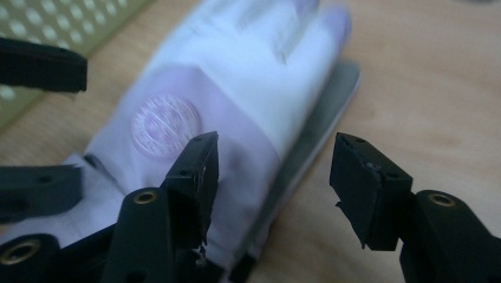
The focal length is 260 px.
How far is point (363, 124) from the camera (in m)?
0.17
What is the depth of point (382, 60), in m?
0.20
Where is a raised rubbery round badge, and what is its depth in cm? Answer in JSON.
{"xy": [164, 125], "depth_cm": 9.3}
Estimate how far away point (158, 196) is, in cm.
6.4
